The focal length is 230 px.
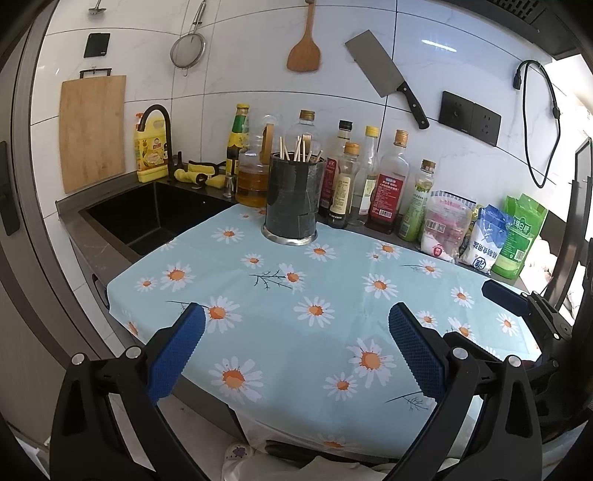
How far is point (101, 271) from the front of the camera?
0.962ft

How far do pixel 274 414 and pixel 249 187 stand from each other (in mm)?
503

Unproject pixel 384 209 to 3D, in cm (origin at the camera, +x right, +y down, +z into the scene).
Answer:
(21.6, -7.5, 52.4)

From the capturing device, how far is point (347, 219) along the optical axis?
532mm

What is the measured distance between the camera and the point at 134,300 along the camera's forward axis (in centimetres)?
26.2

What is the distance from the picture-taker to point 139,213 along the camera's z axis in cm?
67.9

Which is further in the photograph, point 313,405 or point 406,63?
point 406,63

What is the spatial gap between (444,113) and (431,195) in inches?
8.47

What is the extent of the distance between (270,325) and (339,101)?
540 mm

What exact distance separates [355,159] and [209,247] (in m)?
0.353

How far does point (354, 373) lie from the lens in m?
0.223

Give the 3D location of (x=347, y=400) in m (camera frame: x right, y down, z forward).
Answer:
(0.053, 0.167, 0.192)

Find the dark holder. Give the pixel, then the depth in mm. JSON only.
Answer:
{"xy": [293, 200], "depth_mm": 409}

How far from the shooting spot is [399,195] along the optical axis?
49.3cm

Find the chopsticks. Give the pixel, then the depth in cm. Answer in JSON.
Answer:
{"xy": [297, 150], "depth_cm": 44.3}

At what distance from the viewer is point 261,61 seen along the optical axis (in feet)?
1.703

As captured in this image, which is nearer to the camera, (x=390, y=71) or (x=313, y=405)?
(x=313, y=405)

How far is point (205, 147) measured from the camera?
2.403 ft

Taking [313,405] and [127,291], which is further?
[127,291]

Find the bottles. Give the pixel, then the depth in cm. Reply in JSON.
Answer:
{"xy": [389, 181], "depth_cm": 49.1}
